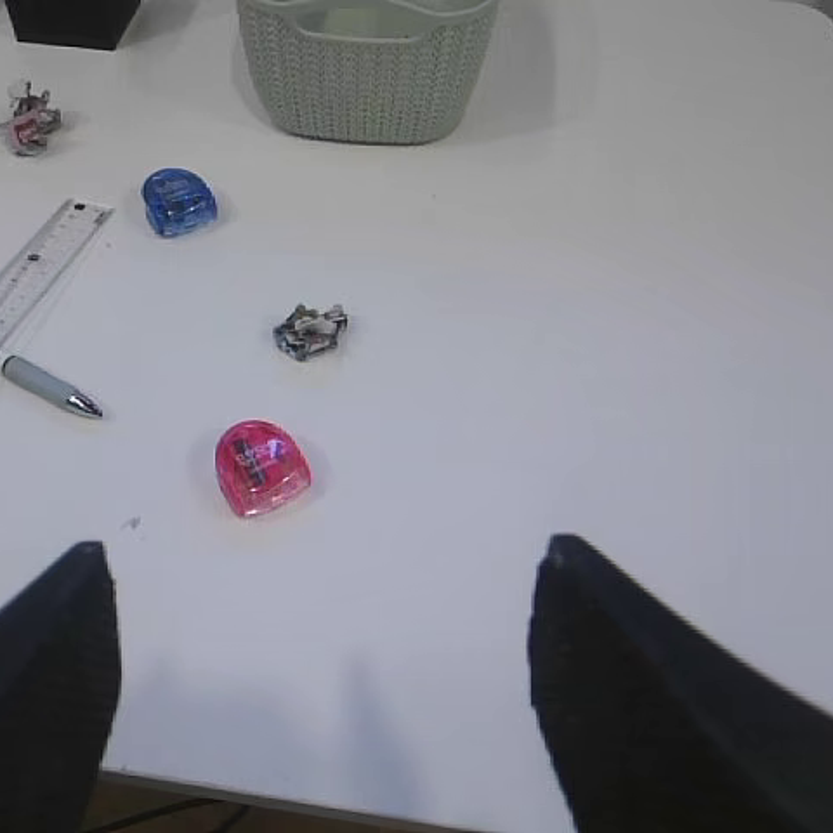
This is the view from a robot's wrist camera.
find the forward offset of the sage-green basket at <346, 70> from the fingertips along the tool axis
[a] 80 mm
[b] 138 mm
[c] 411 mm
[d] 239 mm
[c]
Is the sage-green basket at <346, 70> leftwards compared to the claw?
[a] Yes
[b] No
[b]
